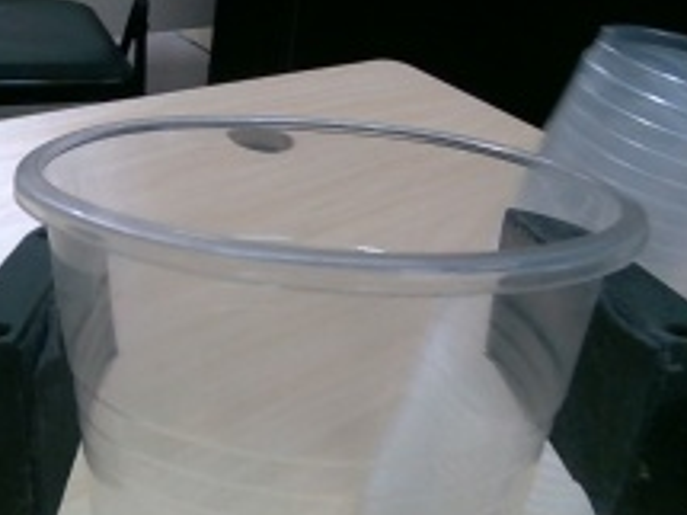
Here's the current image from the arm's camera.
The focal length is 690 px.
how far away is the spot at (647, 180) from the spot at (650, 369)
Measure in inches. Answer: Going straight from the spot at (650, 369) to the spot at (647, 180) covers 4.1 inches.
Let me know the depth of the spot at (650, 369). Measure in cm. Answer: The range from the camera to the spot at (650, 369) is 7.3 centimeters.
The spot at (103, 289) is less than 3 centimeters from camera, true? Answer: no
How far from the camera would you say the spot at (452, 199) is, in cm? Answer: In this image, the depth of the spot at (452, 199) is roughly 12.2 centimeters.
